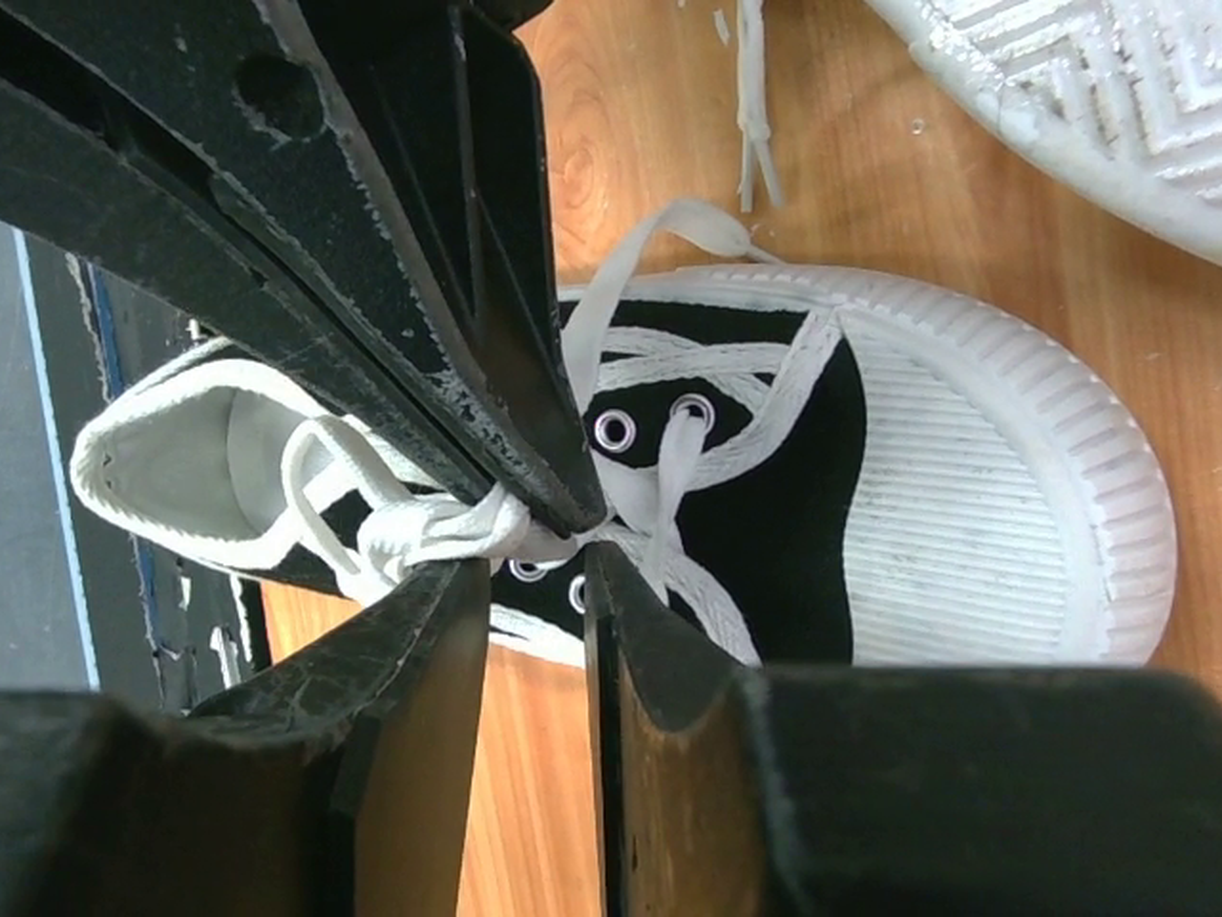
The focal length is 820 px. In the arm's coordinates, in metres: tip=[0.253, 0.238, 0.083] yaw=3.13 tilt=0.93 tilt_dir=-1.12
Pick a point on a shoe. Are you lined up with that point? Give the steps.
Shoe: pixel (1196, 109)
Going straight down, the gripper lands at: (691, 503)
Error right in the image ≈ 0.097 m
Error up in the image ≈ 0.068 m
Image right, in the arm's axes = (cos(yaw), sin(yaw)) = (cos(3.13), sin(3.13)) = (-1.000, 0.012)
Image up, in the arm's axes = (-sin(yaw), cos(yaw)) = (-0.012, -1.000)
Move = error right × image right + error up × image up = 0.097 × (-1.000, 0.012) + 0.068 × (-0.012, -1.000) = (-0.098, -0.067) m
Target = tip + move = (0.253, 0.238) + (-0.098, -0.067) = (0.155, 0.171) m
Length of the move = √((-0.098)² + (-0.067)²) = 0.119 m
Lined up (within 0.02 m)? 0.119 ≥ 0.02, so no
